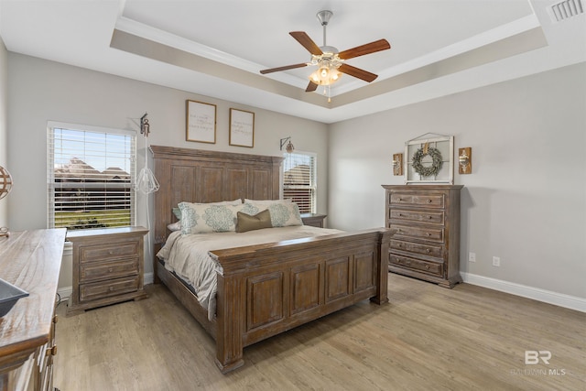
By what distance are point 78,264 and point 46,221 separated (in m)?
0.77

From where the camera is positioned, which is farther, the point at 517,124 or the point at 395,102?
the point at 395,102

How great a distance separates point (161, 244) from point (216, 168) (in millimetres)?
1296

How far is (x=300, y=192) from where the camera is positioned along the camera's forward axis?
5.57 metres

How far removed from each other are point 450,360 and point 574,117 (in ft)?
9.90

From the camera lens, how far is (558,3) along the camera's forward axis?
2.17 meters

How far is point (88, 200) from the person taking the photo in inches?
133

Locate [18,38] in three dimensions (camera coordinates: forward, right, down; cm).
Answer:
(267, -259, -148)

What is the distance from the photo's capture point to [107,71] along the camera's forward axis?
3.41 metres

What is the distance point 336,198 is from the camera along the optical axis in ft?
19.1

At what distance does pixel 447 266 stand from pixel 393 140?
2.18 meters

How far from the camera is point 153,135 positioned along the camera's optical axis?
377cm

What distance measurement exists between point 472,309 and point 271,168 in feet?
11.1

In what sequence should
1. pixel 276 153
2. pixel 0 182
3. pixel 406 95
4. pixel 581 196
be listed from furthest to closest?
pixel 276 153, pixel 406 95, pixel 581 196, pixel 0 182

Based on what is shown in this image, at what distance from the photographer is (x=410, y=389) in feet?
6.14

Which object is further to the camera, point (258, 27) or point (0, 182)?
point (258, 27)

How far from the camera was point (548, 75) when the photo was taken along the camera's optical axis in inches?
130

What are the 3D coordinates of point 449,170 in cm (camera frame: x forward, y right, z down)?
(414, 228, -36)

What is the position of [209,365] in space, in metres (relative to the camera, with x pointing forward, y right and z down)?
(2.09, -0.62, 1.26)

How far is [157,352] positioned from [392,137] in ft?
14.4

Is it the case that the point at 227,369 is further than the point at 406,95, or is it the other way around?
the point at 406,95

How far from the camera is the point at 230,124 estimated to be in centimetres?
445

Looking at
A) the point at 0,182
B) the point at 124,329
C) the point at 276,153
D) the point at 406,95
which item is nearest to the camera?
the point at 0,182
